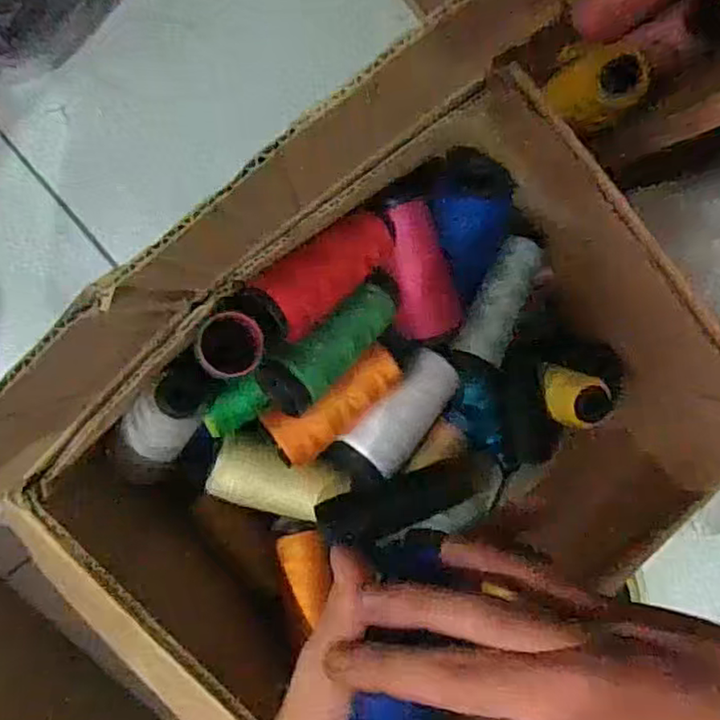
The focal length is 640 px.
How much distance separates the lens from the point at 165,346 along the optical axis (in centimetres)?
35.8

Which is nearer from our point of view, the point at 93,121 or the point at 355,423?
the point at 355,423

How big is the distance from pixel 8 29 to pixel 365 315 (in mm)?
376

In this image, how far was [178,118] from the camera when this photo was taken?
2.024ft

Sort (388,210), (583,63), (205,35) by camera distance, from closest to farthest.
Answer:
(388,210) → (583,63) → (205,35)

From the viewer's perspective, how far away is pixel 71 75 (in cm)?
57.1

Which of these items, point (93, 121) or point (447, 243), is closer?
point (447, 243)

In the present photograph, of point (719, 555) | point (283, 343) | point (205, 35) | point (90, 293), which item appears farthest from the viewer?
point (719, 555)

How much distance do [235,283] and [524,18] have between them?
0.32 meters

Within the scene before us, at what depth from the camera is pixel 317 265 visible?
410mm

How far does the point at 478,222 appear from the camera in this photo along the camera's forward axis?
471 millimetres

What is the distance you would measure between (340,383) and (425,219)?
133 mm

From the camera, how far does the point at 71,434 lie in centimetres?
36.0

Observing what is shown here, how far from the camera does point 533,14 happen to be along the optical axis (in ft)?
1.60

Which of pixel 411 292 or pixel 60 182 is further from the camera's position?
pixel 60 182

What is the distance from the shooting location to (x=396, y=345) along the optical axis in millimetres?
474

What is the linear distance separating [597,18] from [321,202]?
28.3cm

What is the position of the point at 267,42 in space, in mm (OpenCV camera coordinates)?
(-90, -310, 611)

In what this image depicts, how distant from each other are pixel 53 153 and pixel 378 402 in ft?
1.31

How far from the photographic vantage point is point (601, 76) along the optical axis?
0.49m

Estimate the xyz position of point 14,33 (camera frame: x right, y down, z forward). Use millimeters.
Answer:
(-283, -268, 504)

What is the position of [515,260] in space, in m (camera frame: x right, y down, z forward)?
(0.116, -0.075, 0.480)

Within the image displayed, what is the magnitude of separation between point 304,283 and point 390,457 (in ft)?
0.52
